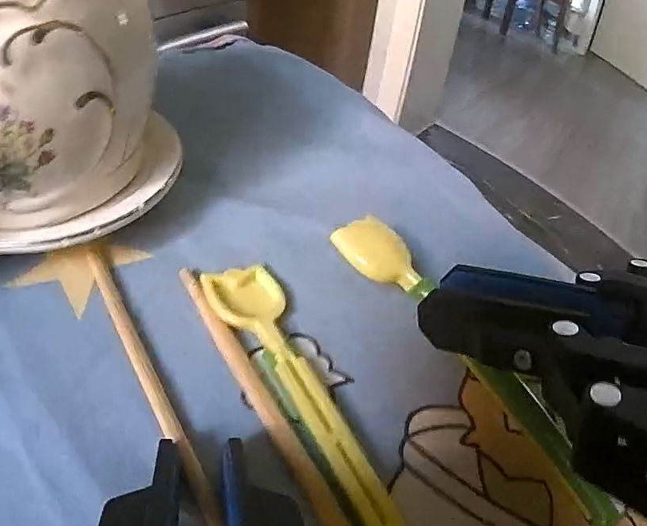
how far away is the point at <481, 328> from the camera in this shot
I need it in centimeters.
12.6 centimeters
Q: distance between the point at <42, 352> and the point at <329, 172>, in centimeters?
14.2 centimeters
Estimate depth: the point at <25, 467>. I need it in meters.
0.104 meters
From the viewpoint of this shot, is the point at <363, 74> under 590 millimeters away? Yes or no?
No
